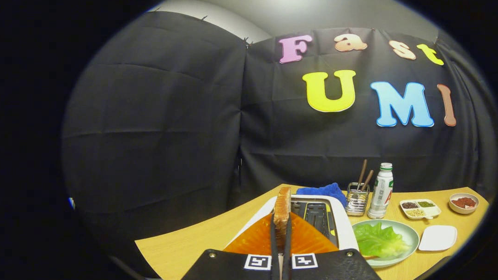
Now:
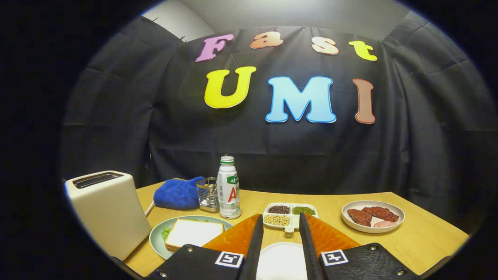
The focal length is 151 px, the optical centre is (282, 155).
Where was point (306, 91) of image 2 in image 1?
[406, 96]
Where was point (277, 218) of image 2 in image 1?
[415, 211]
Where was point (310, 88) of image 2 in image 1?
[409, 94]
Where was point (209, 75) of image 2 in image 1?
[305, 78]
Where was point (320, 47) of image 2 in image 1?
[400, 52]
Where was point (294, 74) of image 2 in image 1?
[391, 79]
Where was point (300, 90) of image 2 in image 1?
[401, 95]
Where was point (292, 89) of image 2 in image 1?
[394, 94]
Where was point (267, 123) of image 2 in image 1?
[378, 127]
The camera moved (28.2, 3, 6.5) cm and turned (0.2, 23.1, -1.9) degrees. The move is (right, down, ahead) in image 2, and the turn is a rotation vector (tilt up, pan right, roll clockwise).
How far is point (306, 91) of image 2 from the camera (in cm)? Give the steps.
Same point in image 1: (406, 96)
Lens distortion: too large to triangulate
Estimated depth: about 69.0 cm
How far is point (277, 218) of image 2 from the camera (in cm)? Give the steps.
Same point in image 1: (415, 211)
Lens distortion: too large to triangulate
Estimated depth: about 37.6 cm
